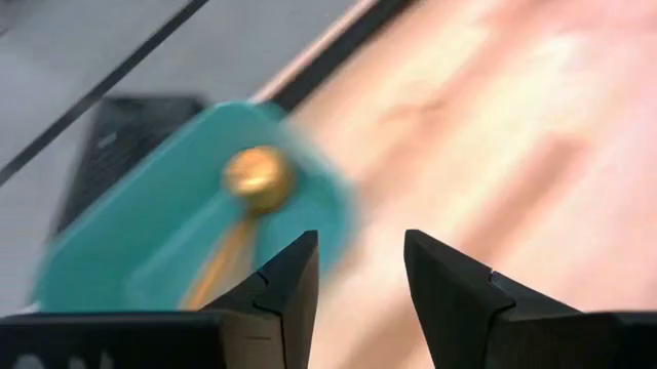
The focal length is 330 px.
Estimate the left/right move needed to align the gripper with the gold spoon at (259, 174). Tell me briefly.
Answer:
From here, 71 mm to the left.
What's the z-distance of the gold spoon at (259, 174) from the camera? Tell me briefly.
Answer:
278 mm from the camera.
